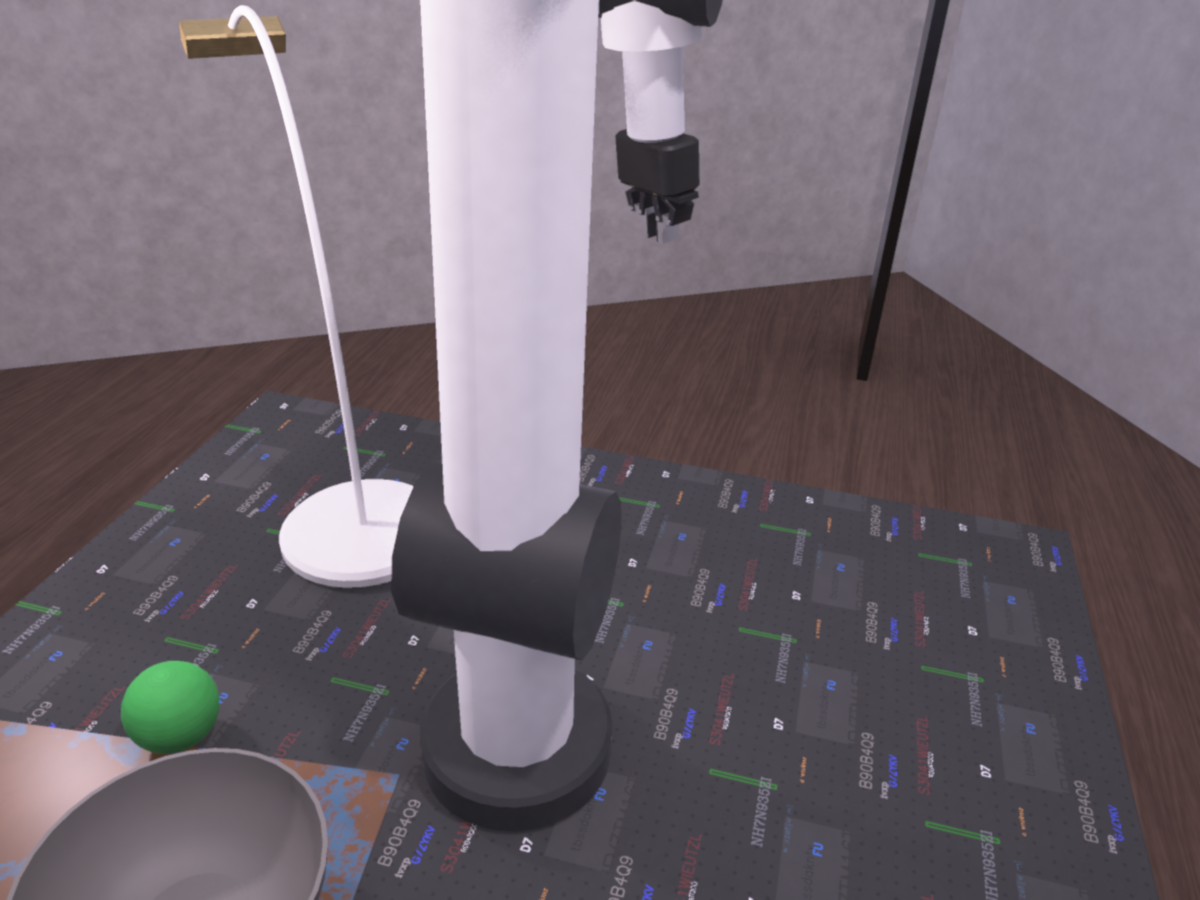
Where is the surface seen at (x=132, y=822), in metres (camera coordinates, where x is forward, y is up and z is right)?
(0.611, -0.246, -0.308)

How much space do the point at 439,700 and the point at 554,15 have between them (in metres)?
0.49

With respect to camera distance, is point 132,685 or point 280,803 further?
point 132,685

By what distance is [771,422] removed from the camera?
274.0cm

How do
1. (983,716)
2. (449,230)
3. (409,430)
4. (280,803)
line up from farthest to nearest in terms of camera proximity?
(409,430) → (983,716) → (280,803) → (449,230)

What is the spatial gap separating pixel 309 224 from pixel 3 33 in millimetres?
2291

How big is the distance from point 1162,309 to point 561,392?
2.71m

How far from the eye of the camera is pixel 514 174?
43.6cm

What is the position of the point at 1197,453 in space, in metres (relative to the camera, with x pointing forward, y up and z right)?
(2.608, -0.010, 1.681)

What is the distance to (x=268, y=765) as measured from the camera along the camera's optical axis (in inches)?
24.35

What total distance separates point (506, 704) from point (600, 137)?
8.944ft

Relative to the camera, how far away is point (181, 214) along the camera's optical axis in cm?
278.5

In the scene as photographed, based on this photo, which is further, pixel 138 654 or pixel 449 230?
pixel 138 654

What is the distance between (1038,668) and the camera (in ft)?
2.61

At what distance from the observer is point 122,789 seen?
606 mm

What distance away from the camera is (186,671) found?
0.68 m

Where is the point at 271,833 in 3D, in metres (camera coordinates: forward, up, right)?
(0.620, -0.257, -0.220)

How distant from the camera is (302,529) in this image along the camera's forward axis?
0.89 metres

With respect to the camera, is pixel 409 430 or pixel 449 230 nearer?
pixel 449 230

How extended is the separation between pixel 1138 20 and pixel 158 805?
302.5cm

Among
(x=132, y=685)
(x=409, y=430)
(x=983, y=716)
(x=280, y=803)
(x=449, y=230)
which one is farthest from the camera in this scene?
(x=409, y=430)

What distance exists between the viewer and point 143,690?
663 millimetres

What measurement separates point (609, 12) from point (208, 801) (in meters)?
0.66
